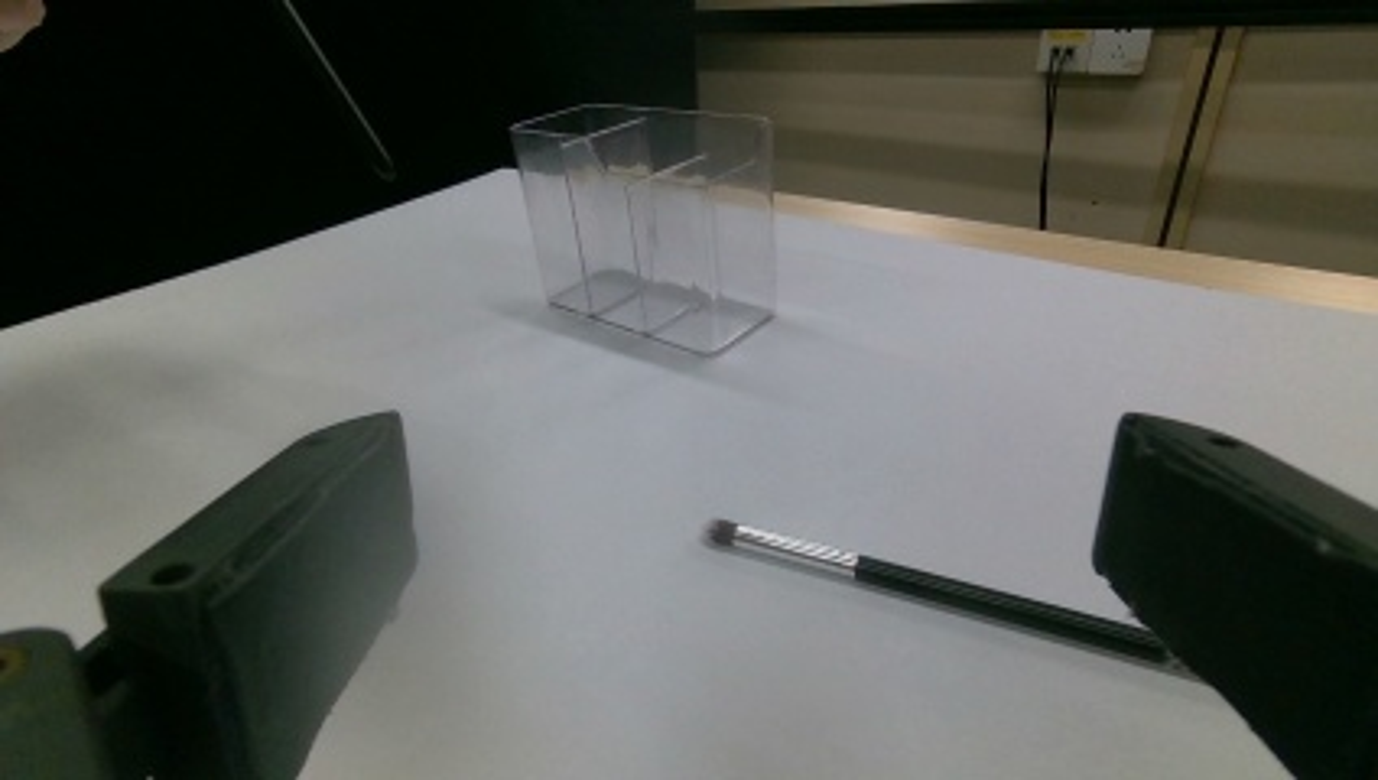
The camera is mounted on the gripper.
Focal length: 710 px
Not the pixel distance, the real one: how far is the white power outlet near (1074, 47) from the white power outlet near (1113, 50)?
2.4 in
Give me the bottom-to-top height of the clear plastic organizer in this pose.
3.8 in
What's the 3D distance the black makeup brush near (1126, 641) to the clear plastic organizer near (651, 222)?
9.4 in
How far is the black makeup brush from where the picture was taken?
7.4 in
